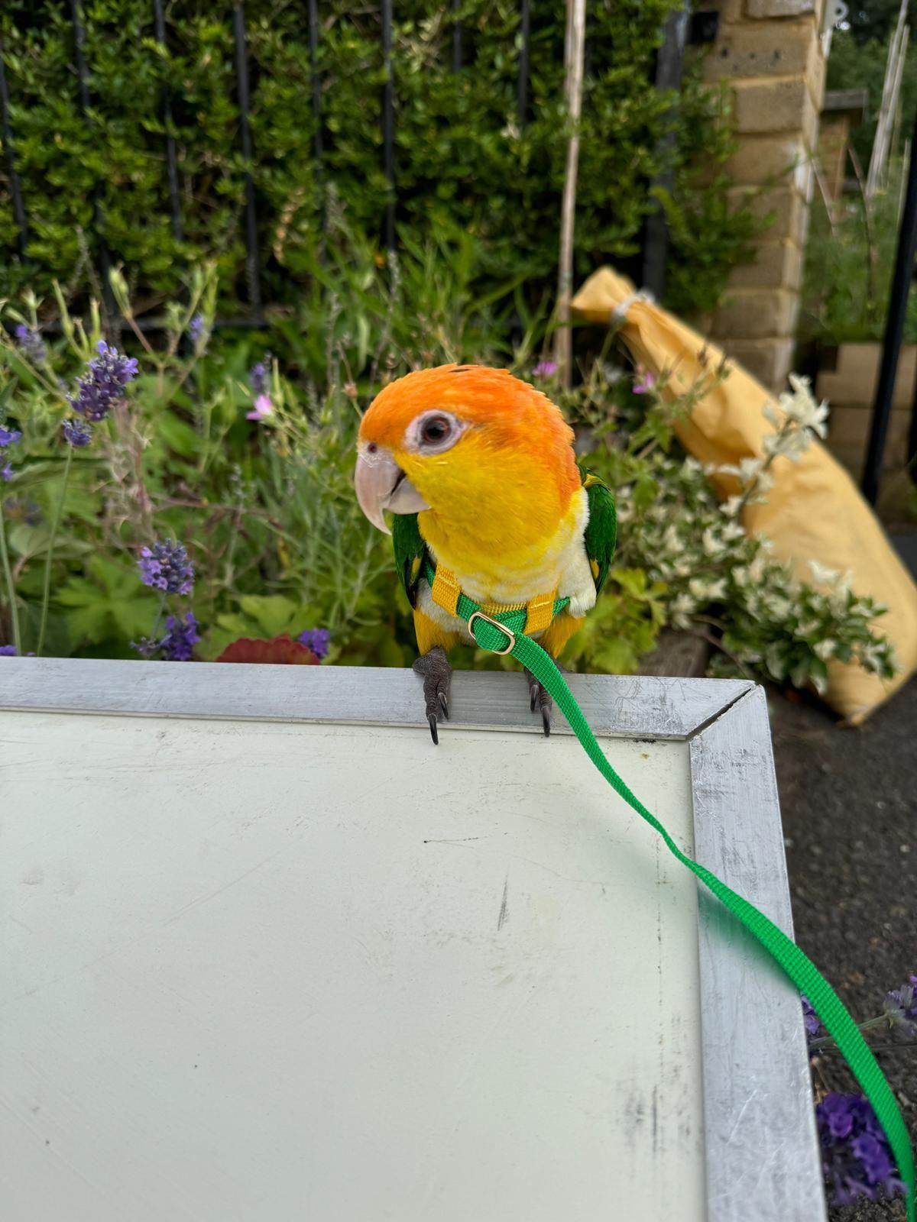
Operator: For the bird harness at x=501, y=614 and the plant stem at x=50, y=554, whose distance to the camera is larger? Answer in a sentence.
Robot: Of the two, the bird harness at x=501, y=614 and the plant stem at x=50, y=554, the farther is the plant stem.
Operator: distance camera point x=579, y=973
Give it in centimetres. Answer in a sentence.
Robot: The distance between the lens and point x=579, y=973 is 31.1 centimeters.
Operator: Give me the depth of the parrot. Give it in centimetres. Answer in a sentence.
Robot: From where the picture was taken, the parrot is about 38.4 centimeters away.
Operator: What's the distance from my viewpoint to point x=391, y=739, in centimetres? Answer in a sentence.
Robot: Along the camera's viewing axis, point x=391, y=739 is 37.7 centimeters out.
